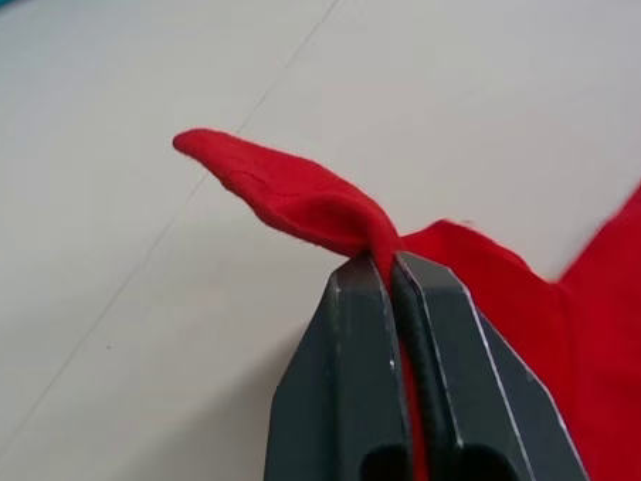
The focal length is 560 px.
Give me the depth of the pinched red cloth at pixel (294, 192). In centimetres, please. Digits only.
10.4

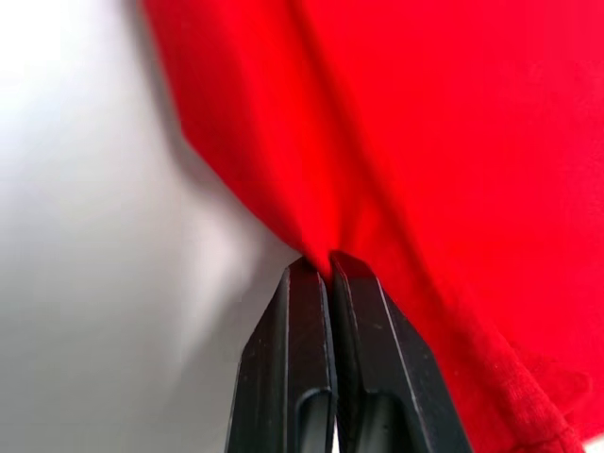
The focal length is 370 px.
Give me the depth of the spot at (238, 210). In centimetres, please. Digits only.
9.2

